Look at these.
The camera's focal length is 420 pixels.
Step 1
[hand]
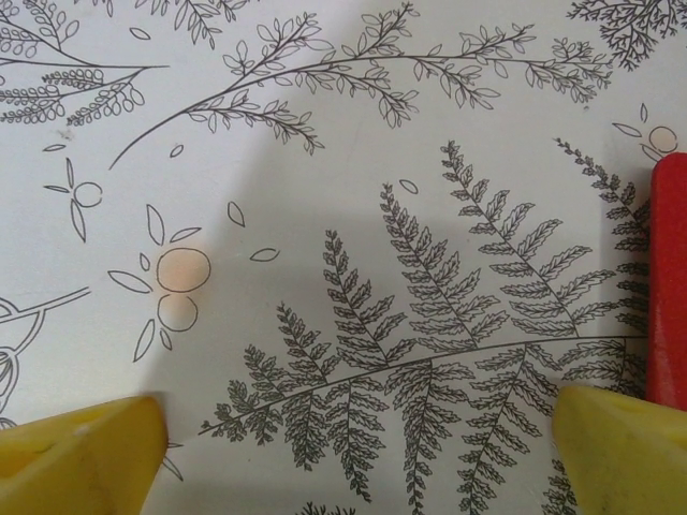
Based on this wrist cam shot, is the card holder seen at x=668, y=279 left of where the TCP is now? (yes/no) no
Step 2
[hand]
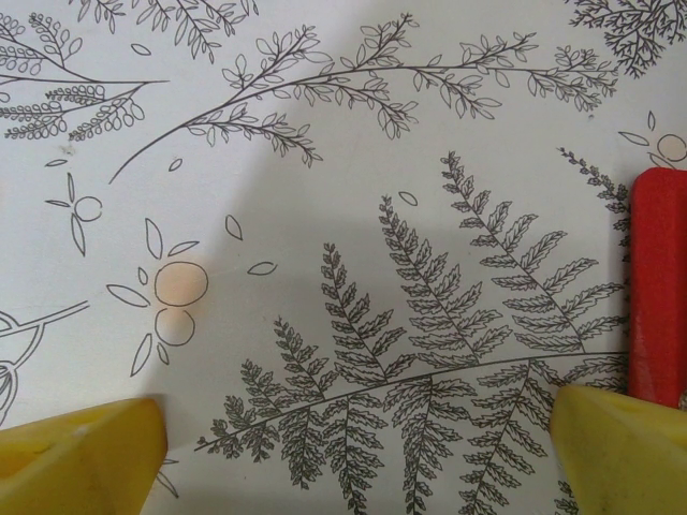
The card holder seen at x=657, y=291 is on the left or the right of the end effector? It's right for the card holder seen at x=657, y=291.
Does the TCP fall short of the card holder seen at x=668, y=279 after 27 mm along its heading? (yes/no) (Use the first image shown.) no
